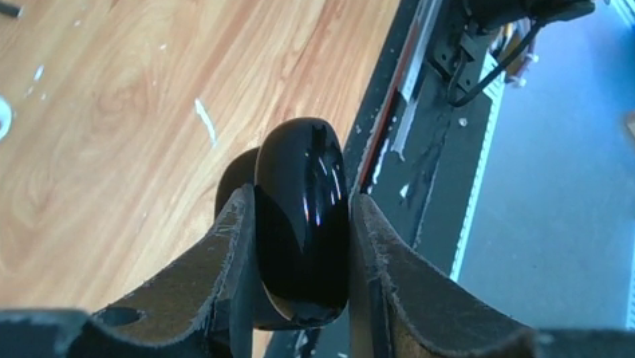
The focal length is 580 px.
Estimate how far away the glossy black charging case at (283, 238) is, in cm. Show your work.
Physical size ≈ 5.0 cm
Edge pixels: (277, 126), (289, 327)
Apparent size = √((289 − 277)² + (327 − 126)²) = 201 px
Depth = focal length × physical size / apparent size = 580 × 5.0 / 201 = 14.4 cm
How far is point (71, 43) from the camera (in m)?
0.334
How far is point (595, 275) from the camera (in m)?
0.688
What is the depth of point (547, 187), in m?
0.646
